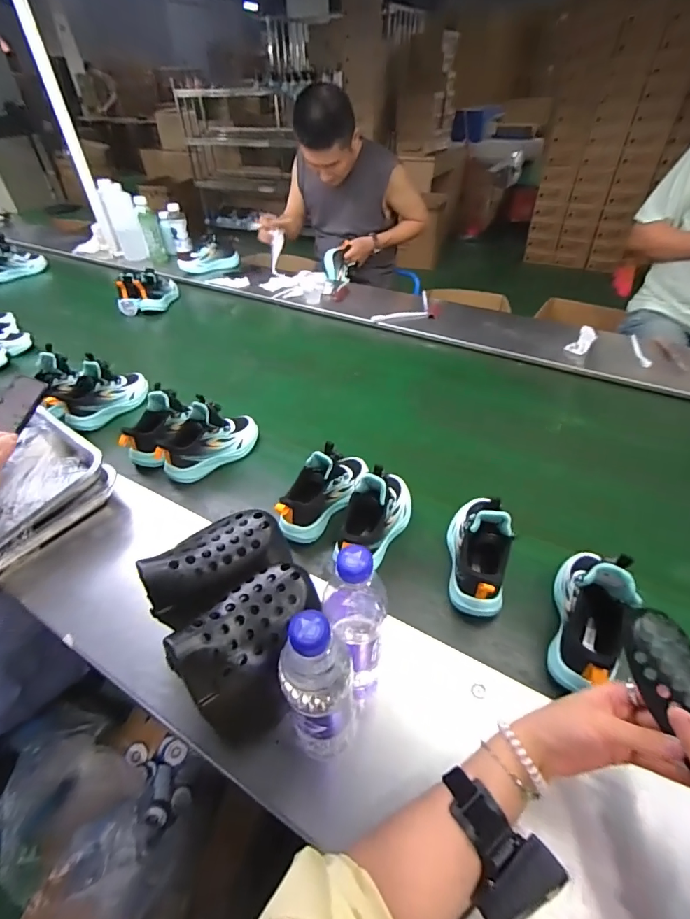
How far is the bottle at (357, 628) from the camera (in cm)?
43.0
